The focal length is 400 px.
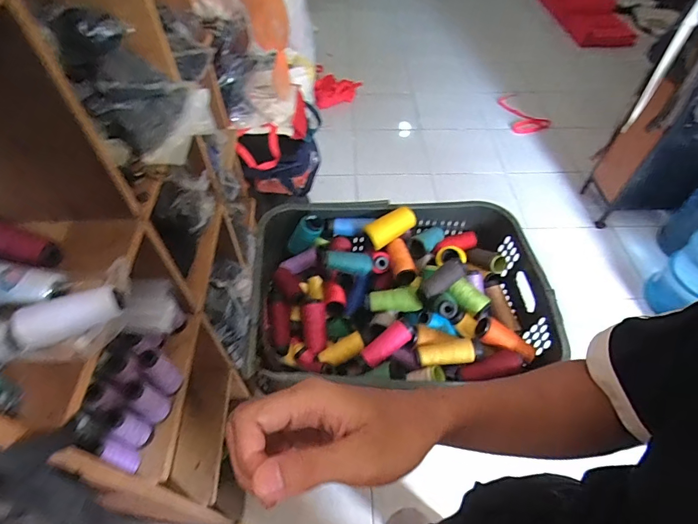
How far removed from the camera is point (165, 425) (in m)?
0.727

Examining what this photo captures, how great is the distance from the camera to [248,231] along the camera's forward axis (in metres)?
1.361

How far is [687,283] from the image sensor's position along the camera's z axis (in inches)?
54.77

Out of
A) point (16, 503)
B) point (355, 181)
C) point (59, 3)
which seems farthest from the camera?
point (355, 181)

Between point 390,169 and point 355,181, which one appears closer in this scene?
point 355,181

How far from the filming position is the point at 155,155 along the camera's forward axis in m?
0.720

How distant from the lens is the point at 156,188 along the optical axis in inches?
26.42

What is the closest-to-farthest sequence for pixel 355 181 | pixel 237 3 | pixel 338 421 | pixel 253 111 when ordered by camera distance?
pixel 338 421 < pixel 237 3 < pixel 253 111 < pixel 355 181

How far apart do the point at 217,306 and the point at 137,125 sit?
1.618ft

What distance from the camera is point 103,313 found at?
49.0 centimetres

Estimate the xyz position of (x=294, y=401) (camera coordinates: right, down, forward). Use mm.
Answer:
(-30, 77, 220)

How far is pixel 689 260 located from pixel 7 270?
1847 millimetres

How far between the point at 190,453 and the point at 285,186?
36.89 inches

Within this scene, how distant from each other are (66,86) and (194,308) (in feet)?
1.651

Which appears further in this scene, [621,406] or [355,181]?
[355,181]

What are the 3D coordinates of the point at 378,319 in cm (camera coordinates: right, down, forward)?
(5.7, 11.1, 76.9)

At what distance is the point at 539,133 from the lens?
220.0 cm

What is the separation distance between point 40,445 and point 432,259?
27.85 inches

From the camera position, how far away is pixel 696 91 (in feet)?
4.307

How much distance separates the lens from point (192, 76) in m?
0.822

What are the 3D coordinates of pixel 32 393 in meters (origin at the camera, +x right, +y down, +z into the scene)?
(-0.348, 0.145, 0.439)

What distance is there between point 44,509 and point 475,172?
2121 millimetres

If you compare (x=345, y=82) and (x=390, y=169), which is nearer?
(x=345, y=82)
